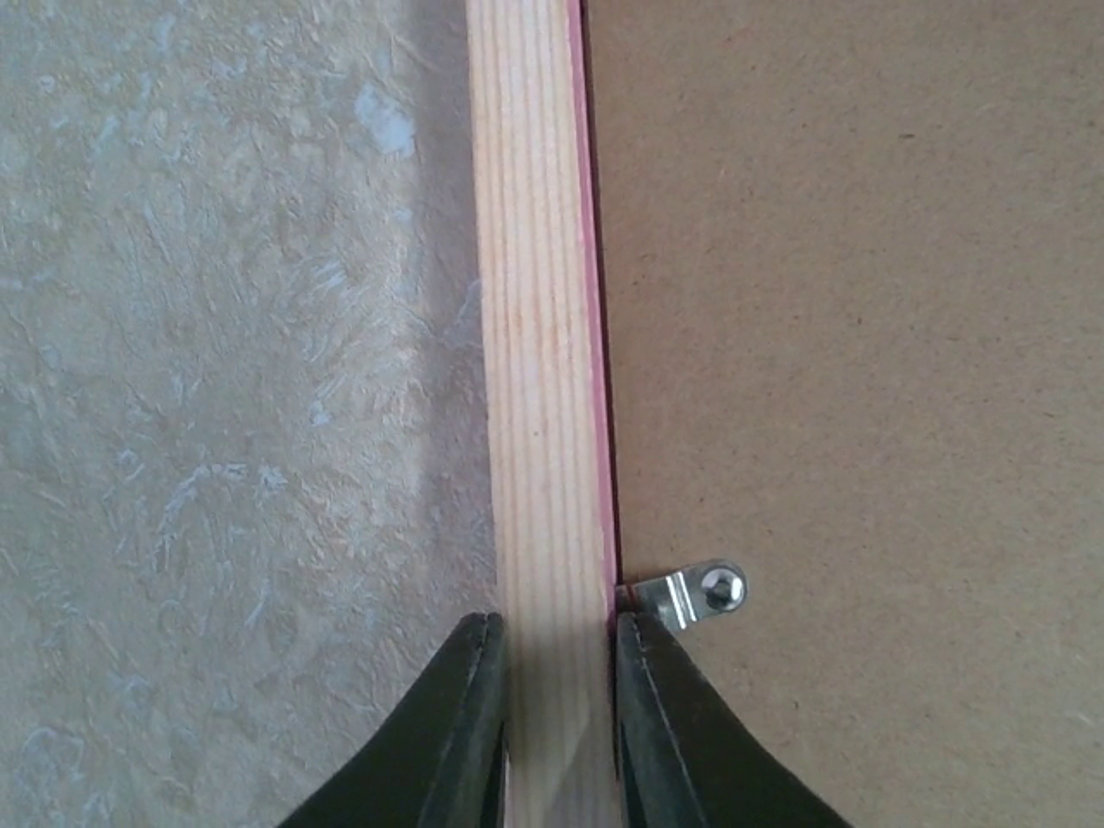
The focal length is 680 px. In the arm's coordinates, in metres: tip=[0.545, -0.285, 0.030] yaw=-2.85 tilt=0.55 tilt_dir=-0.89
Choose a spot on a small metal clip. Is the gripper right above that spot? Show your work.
Small metal clip: at (711, 587)
Going straight down, the gripper lands at: (563, 654)
Gap right in the image ≈ 0.020 m
Gap up in the image ≈ 0.009 m
Image right, in the arm's axes = (cos(yaw), sin(yaw)) = (cos(-2.85), sin(-2.85)) = (-0.958, -0.287)
Image up, in the arm's axes = (-sin(yaw), cos(yaw)) = (0.287, -0.958)
Move = gap right * image right + gap up * image up = 0.020 * (-0.958, -0.287) + 0.009 * (0.287, -0.958) = (-0.017, -0.014) m
Target = tip + move = (0.545, -0.285) + (-0.017, -0.014) = (0.528, -0.299) m
Length of the move = sqrt((-0.017)^2 + (-0.014)^2) = 0.022 m
Lined up (within 0.02 m)? 0.022 >= 0.02, so no
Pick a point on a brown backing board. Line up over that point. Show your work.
Brown backing board: at (853, 194)
Going straight down, the gripper lands at: (563, 654)
Gap right in the image ≈ 0.043 m
Gap up in the image ≈ 0.067 m
Image right, in the arm's axes = (cos(yaw), sin(yaw)) = (cos(-2.85), sin(-2.85)) = (-0.958, -0.287)
Image up, in the arm's axes = (-sin(yaw), cos(yaw)) = (0.287, -0.958)
Move = gap right * image right + gap up * image up = 0.043 * (-0.958, -0.287) + 0.067 * (0.287, -0.958) = (-0.022, -0.077) m
Target = tip + move = (0.545, -0.285) + (-0.022, -0.077) = (0.523, -0.362) m
Length of the move = sqrt((-0.022)^2 + (-0.077)^2) = 0.080 m
Lined up to begin with (within 0.02 m)? 0.080 >= 0.02, so no
